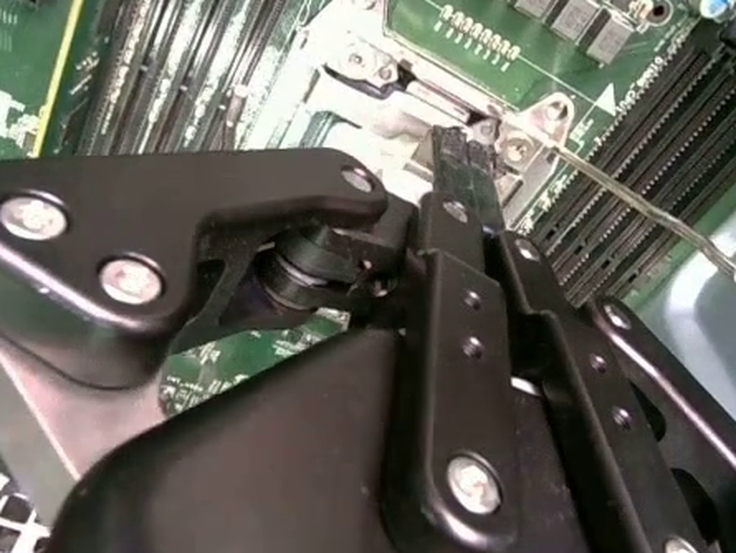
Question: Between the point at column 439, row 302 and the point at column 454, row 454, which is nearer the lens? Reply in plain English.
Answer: Looks like the point at column 454, row 454.

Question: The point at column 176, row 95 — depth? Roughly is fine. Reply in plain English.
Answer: The camera is 0.17 metres from the point at column 176, row 95.

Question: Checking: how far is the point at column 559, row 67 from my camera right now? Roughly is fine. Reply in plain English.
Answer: Approximately 0.16 metres.

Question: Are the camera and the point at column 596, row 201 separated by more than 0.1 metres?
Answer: Yes.

